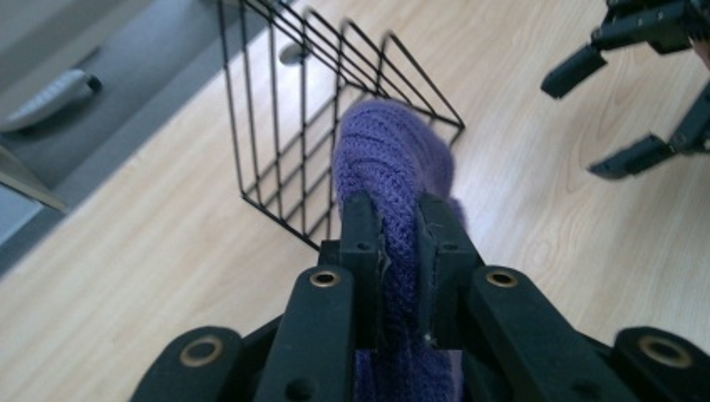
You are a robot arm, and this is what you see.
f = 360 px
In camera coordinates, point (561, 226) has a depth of 12 in.
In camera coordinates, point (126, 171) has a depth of 18 in.
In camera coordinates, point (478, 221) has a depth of 13 in.
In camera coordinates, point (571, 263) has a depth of 11 in.
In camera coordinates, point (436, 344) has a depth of 3 in.
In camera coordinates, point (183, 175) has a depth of 17 in.
